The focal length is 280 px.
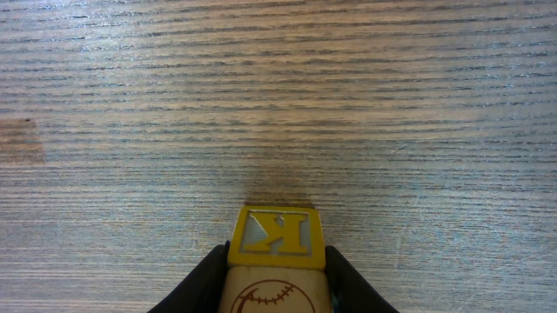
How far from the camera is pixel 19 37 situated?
0.288 ft

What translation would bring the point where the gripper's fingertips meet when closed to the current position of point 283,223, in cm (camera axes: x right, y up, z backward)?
(0.3, 1.2, -0.3)

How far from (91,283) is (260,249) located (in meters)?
0.100

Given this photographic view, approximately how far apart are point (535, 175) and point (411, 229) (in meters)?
0.046

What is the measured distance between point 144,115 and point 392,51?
8.2cm

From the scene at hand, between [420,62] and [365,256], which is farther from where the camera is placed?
[365,256]

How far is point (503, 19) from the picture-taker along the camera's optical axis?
79 millimetres

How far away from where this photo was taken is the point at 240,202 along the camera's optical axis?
0.109 metres

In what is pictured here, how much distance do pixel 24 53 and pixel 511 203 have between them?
0.175 metres

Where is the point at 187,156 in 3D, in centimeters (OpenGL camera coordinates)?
(-3.2, 0.0, -10.2)

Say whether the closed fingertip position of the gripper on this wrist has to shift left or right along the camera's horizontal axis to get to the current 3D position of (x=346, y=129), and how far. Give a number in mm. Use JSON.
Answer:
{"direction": "right", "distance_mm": 24}

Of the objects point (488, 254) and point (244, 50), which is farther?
point (488, 254)

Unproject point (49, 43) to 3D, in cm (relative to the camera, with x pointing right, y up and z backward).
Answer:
(-7.1, 3.5, -8.8)

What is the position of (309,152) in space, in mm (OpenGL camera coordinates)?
(12, 1, -99)

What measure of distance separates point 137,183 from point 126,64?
0.145 ft

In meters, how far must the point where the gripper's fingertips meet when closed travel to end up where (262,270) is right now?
0.017

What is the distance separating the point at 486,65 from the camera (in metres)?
0.085

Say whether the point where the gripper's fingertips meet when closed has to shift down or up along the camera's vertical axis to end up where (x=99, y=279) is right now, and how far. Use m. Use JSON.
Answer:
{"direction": "down", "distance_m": 0.023}

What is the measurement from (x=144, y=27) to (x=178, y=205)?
6.4 centimetres

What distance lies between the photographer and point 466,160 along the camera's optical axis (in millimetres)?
97

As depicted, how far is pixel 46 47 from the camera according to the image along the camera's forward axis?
89mm

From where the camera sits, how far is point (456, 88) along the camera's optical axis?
0.288 ft

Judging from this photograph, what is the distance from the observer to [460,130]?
9.3 cm

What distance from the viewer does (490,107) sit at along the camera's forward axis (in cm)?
9.0

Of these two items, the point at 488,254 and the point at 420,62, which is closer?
the point at 420,62
